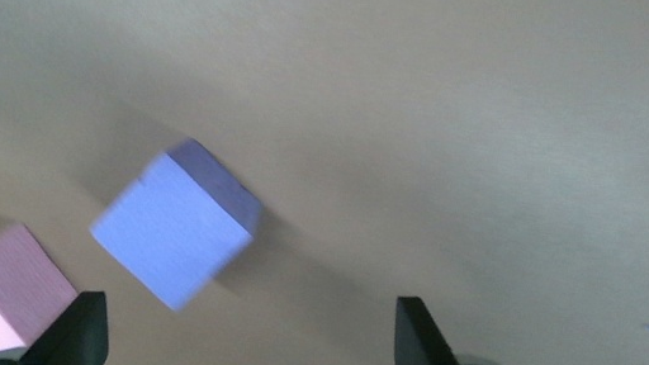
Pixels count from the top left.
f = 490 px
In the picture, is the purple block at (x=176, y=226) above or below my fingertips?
Above
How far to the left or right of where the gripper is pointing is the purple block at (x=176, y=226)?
Left 4 cm
